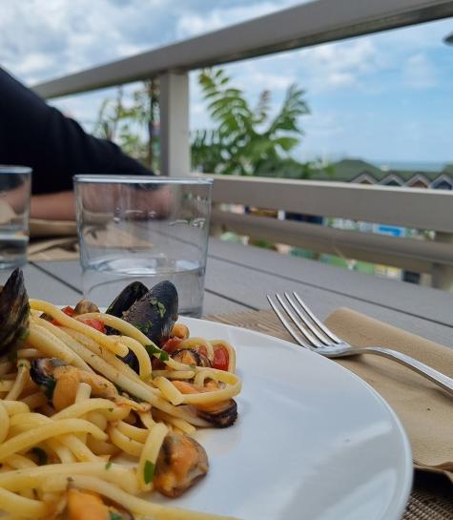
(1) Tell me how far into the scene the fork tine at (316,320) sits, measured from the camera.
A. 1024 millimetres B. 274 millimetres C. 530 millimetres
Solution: C. 530 millimetres
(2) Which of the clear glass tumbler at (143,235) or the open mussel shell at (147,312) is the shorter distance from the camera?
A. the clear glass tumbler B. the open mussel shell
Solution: B. the open mussel shell
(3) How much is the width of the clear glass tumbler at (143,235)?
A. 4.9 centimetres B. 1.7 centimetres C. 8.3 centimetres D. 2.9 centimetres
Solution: C. 8.3 centimetres
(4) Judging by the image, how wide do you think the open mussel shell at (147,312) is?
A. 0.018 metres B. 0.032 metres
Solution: B. 0.032 metres
